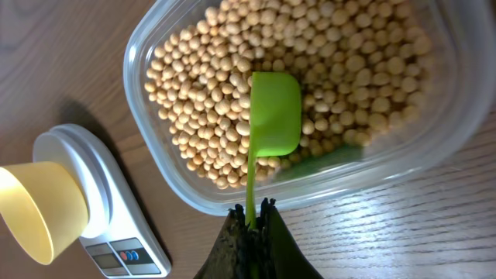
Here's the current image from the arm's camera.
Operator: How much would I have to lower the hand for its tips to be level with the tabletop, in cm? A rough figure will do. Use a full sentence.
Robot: To bring its tips level with the tabletop, the hand must descend 10 cm.
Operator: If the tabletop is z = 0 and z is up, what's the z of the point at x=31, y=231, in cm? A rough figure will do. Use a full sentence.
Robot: Relative to the tabletop, the height of the point at x=31, y=231 is 7 cm.
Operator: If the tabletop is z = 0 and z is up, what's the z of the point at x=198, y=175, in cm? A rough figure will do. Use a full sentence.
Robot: Relative to the tabletop, the height of the point at x=198, y=175 is 6 cm.
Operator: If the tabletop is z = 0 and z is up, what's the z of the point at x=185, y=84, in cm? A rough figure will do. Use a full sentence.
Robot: Relative to the tabletop, the height of the point at x=185, y=84 is 6 cm.
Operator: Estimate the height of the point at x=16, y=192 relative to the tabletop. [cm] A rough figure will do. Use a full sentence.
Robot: Measured up from the tabletop, the point at x=16, y=192 is at 7 cm.
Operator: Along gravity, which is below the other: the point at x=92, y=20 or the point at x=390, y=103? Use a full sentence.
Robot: The one that's lower is the point at x=92, y=20.
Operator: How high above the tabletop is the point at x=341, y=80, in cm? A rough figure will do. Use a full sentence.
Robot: Measured up from the tabletop, the point at x=341, y=80 is at 5 cm.
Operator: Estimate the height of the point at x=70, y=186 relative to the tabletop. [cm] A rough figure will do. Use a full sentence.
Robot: Measured up from the tabletop, the point at x=70, y=186 is at 5 cm.
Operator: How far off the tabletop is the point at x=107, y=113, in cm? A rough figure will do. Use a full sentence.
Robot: Relative to the tabletop, the height of the point at x=107, y=113 is 0 cm.
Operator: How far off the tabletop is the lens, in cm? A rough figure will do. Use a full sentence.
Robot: The lens's height over the tabletop is 17 cm.
